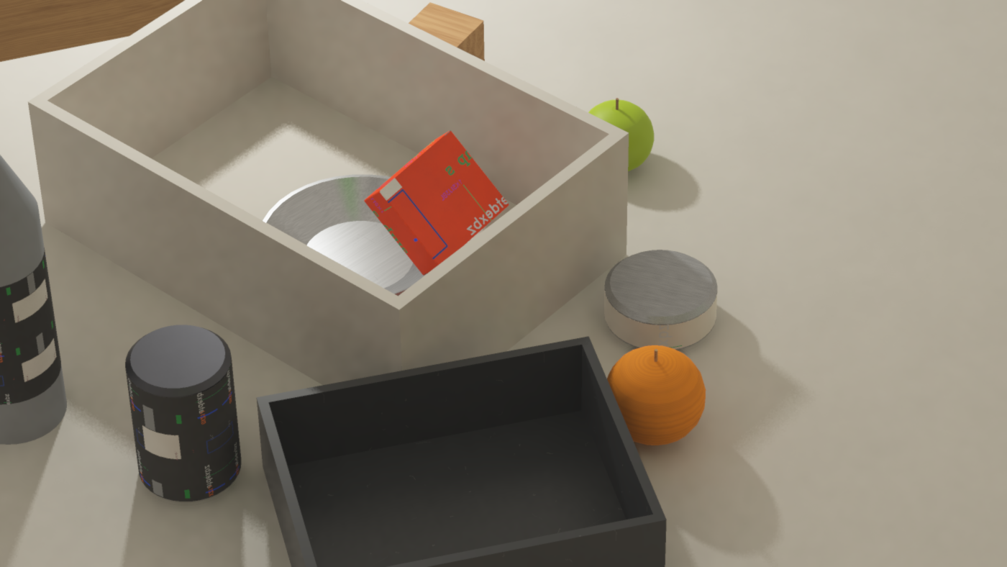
Prompt: What's the depth to the box located at column 436, row 202 in feet? Round it. Digits only.
Response: 8

Prompt: What's the depth to the can located at column 183, row 412 in feet? Round it. Digits only.
Response: 7

Prompt: What's the depth to the point at column 459, row 557 in feet? Round it. Digits only.
Response: 7

Prompt: What's the depth to the point at column 501, row 386 in feet? Round it. Digits only.
Response: 7

Prompt: What's the depth to the point at column 557, row 529 in feet? Round it. Digits only.
Response: 7

Prompt: What's the depth to the point at column 293, row 524 in feet? Round it. Digits only.
Response: 7

Prompt: how far is the can located at column 183, row 412 from the box located at column 436, row 202 in real life
Give it in feet. Round it. Digits only.
Response: 1

Prompt: For this image, determine the depth of the point at column 277, row 65. Give it in feet. Round it. Digits only.
Response: 8

